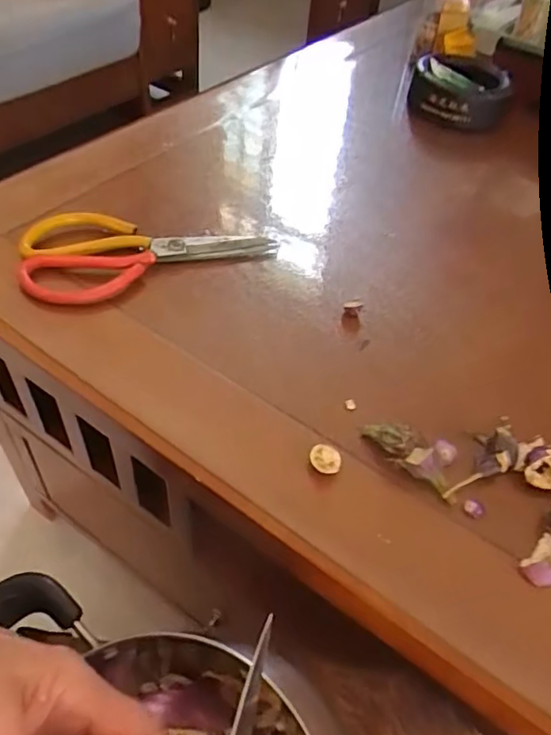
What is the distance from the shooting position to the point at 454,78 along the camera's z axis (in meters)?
0.758

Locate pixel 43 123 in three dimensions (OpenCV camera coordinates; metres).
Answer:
(-0.531, -0.559, 1.276)

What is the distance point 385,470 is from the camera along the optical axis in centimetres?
38.0

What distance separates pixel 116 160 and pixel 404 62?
1.727ft

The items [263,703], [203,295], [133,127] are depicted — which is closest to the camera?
[263,703]

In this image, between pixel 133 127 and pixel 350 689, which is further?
pixel 133 127

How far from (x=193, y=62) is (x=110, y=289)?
1511mm

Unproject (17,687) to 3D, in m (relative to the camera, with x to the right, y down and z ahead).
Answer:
(-0.089, 0.110, 0.191)

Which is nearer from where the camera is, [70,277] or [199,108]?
[70,277]

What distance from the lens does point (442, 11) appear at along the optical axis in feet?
2.627

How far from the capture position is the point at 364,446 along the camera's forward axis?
15.29 inches

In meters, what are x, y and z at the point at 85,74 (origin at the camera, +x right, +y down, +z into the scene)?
(-0.451, -0.695, 1.317)

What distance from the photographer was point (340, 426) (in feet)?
1.302

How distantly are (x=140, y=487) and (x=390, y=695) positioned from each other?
0.296 m

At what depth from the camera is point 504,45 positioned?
787 mm

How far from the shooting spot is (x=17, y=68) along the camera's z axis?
1179 mm

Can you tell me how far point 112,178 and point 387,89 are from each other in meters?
0.479

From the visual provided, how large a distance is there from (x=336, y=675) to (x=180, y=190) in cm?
45.5

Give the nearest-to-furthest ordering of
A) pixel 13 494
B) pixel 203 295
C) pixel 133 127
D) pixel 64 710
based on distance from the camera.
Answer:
pixel 64 710, pixel 203 295, pixel 133 127, pixel 13 494

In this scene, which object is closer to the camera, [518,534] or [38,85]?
[518,534]

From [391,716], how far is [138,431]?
0.231m

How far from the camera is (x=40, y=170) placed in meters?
0.570

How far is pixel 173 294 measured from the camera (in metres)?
0.469
